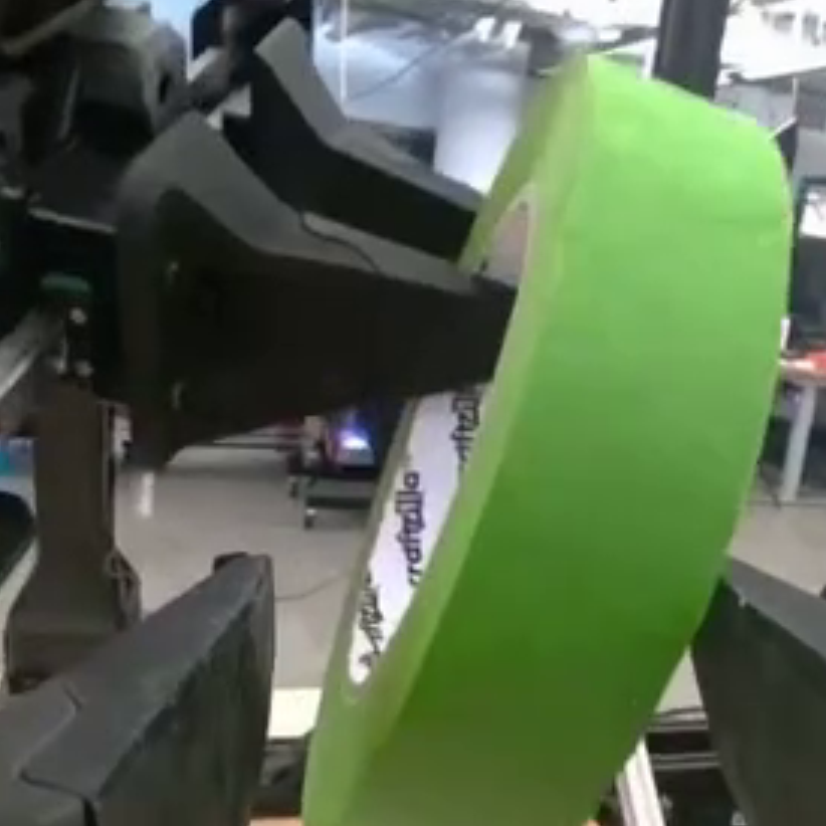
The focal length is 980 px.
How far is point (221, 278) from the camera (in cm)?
16.2
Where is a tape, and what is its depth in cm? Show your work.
Location: (592, 459)
Edges: (472, 452), (730, 537)
Size in pixels = sqrt((730 - 472)**2 + (537 - 452)**2) = 272 px
Actual size ~ 2.6 cm
Distance from the camera = focal length * actual size / size in pixels = 980 * 2.6 / 272 = 9.4 cm
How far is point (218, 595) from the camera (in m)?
0.09
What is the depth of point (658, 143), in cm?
10.5
